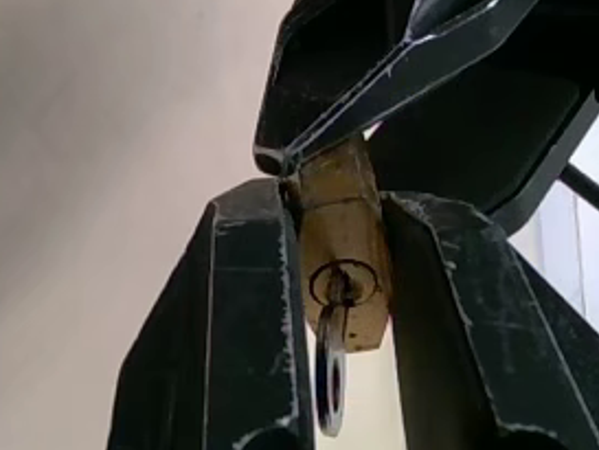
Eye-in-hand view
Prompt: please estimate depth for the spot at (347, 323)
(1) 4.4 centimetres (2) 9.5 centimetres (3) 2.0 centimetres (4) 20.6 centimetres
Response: (2) 9.5 centimetres

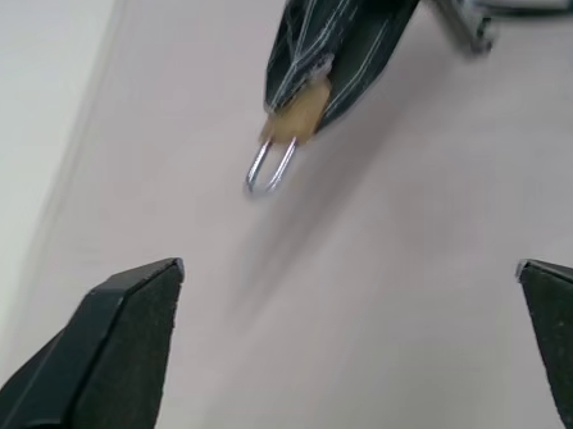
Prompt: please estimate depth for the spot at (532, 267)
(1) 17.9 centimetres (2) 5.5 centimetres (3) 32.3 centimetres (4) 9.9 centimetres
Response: (4) 9.9 centimetres

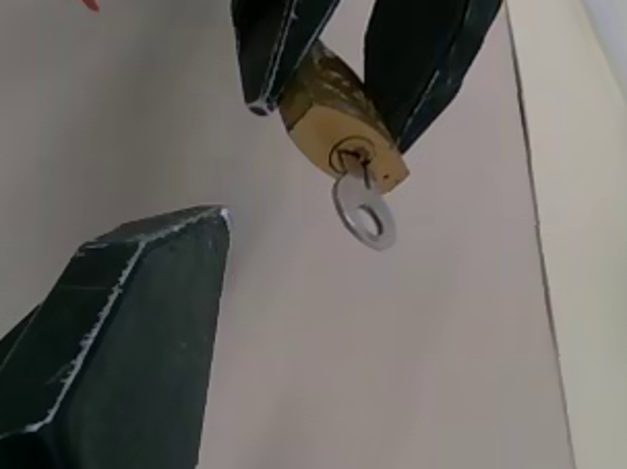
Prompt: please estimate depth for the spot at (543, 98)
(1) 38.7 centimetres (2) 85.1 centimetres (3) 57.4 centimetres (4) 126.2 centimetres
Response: (1) 38.7 centimetres

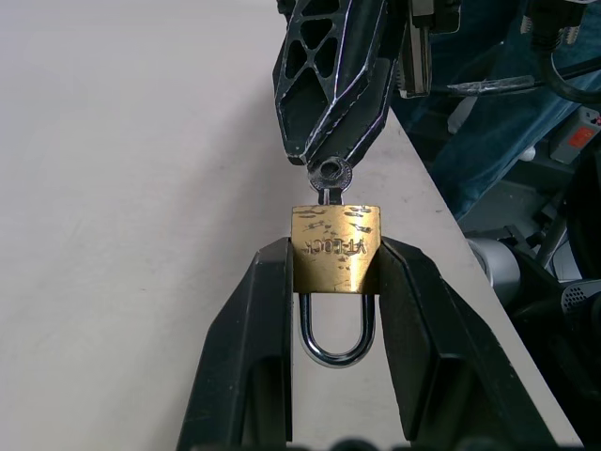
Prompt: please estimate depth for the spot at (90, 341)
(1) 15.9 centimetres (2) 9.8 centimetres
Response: (1) 15.9 centimetres

